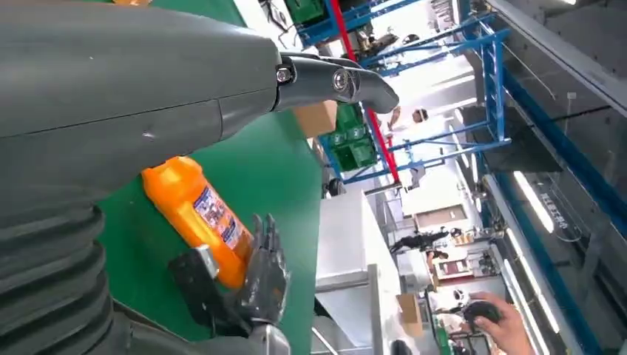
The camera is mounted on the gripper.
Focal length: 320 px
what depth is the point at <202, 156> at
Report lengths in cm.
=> About 57.0 cm.
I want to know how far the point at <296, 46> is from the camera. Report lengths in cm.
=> 129.7 cm from the camera.
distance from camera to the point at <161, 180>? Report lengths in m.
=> I'd say 0.390 m.
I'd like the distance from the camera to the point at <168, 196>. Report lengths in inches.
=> The camera is 15.4 in from the point at <168, 196>.
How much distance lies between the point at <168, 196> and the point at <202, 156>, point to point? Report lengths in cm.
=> My estimate is 19.0 cm.
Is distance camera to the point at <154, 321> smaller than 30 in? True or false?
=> True
